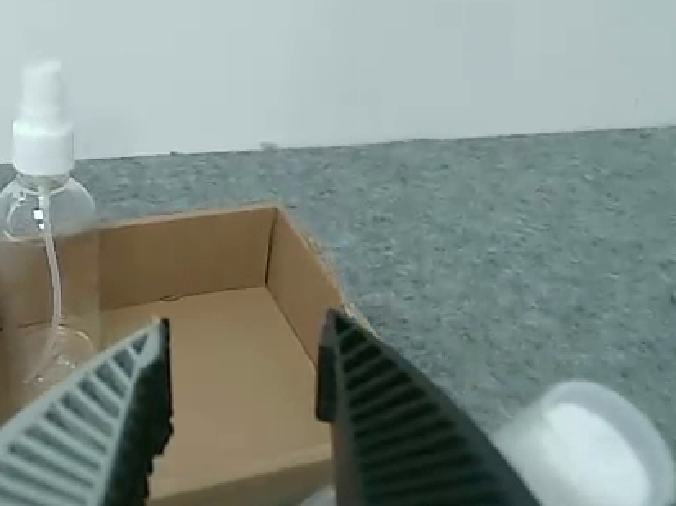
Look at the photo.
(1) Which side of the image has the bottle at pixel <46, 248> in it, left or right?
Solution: left
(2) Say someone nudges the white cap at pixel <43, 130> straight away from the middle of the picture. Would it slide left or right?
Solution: left
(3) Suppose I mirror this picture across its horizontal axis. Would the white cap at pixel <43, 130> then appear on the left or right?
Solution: left
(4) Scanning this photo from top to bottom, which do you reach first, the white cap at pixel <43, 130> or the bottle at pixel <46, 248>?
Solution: the white cap
